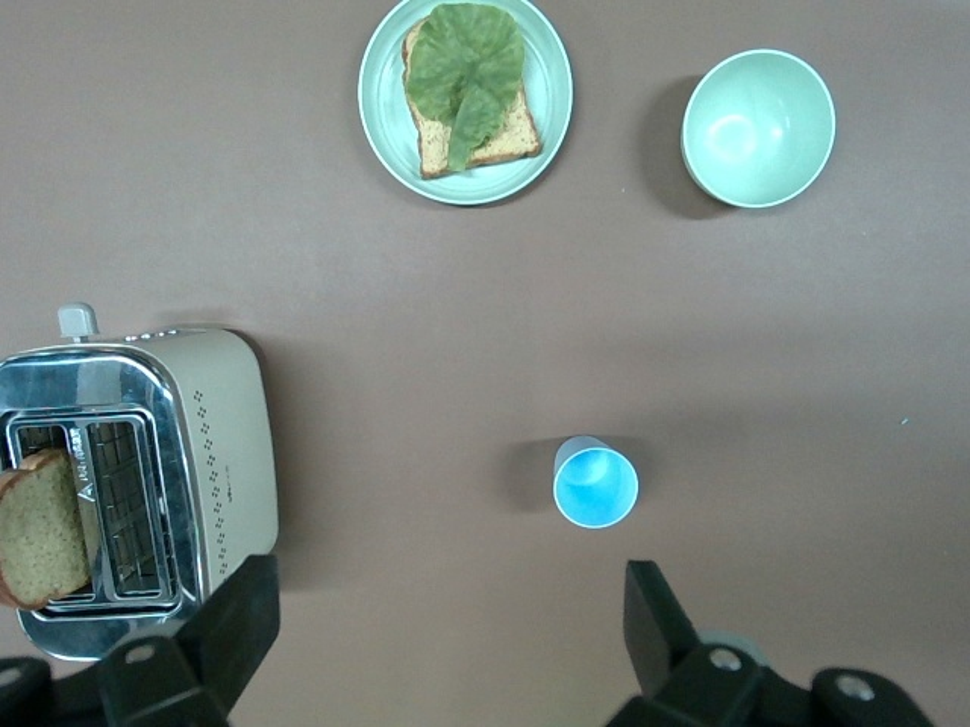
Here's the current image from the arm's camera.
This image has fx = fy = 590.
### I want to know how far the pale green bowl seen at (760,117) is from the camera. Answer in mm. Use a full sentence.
The depth of the pale green bowl seen at (760,117) is 552 mm.

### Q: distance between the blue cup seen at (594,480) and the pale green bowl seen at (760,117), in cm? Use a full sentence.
The distance of the blue cup seen at (594,480) from the pale green bowl seen at (760,117) is about 38.6 cm.

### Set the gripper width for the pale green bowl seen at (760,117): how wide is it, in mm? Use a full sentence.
To fit around the pale green bowl seen at (760,117), the fingers should spread 133 mm.

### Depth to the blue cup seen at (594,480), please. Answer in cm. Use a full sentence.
The distance between the lens and the blue cup seen at (594,480) is 60.4 cm.

